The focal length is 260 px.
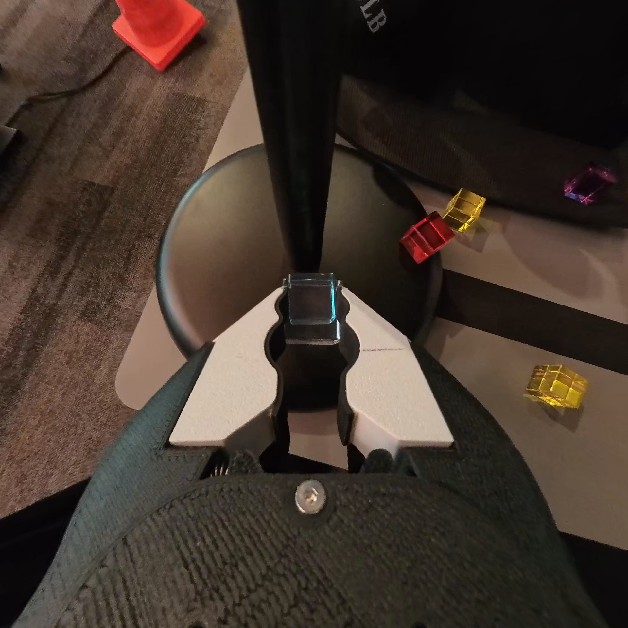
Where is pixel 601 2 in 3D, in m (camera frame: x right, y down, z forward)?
(0.212, -0.230, 0.194)

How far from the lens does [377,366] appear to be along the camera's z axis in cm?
8.4

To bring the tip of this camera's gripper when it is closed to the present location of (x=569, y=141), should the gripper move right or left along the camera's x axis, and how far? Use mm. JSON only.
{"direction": "right", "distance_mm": 275}

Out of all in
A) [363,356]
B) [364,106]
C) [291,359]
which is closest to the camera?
[363,356]

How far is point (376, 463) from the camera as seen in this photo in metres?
0.06

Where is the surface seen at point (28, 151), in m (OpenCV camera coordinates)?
(-1.102, -0.625, 1.016)

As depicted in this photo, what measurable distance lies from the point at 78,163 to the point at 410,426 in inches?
57.67

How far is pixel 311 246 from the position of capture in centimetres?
17.2

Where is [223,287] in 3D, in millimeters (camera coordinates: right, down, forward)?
(-70, -21, 203)

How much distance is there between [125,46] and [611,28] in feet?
5.57

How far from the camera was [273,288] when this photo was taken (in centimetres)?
20.4

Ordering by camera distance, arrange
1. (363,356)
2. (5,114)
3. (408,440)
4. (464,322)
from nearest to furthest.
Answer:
(408,440) < (363,356) < (464,322) < (5,114)

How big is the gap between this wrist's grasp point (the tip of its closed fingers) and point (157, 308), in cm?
15.6

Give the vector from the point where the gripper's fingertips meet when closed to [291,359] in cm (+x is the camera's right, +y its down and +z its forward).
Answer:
(-1.6, 4.8, 4.2)

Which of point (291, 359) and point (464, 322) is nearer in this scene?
point (291, 359)

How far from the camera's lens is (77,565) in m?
0.04

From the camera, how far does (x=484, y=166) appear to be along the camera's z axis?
265mm

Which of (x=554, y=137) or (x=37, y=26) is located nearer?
(x=554, y=137)

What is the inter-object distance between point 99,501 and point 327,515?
4.6 centimetres

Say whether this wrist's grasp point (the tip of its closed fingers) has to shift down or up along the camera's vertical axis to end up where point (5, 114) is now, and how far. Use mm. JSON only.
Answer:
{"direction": "up", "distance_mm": 779}

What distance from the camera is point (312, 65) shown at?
70 millimetres

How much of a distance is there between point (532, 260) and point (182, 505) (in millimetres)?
329

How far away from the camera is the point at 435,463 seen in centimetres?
5.9

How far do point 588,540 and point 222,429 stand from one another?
12.67 inches

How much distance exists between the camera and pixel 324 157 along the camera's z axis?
0.10m

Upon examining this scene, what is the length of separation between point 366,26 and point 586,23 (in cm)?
17.1

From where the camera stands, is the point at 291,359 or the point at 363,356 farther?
the point at 291,359
